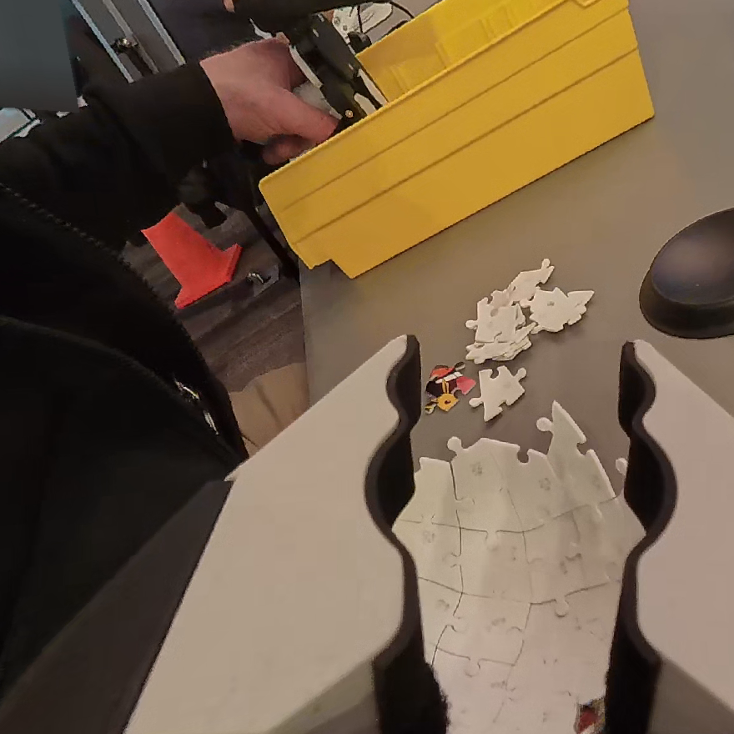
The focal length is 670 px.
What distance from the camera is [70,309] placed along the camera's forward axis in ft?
1.196

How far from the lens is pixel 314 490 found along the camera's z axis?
95 millimetres

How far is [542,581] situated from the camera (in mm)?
242

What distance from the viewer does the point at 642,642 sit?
65 millimetres

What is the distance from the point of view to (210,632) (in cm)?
7.6

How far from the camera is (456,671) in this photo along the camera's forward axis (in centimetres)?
23.4
